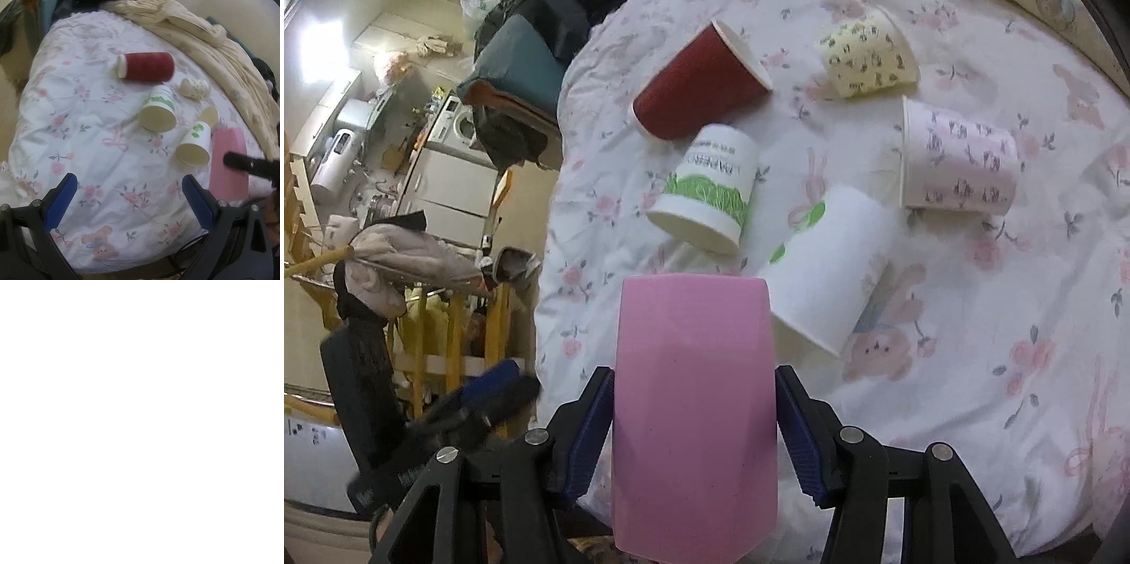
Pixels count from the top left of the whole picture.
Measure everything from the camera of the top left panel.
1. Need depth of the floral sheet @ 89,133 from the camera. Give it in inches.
8.5
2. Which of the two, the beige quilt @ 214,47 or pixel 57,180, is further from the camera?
beige quilt @ 214,47
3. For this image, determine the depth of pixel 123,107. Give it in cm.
26.0
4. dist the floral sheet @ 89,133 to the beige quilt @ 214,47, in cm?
78.7
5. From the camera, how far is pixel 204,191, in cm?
8.3
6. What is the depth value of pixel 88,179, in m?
0.179
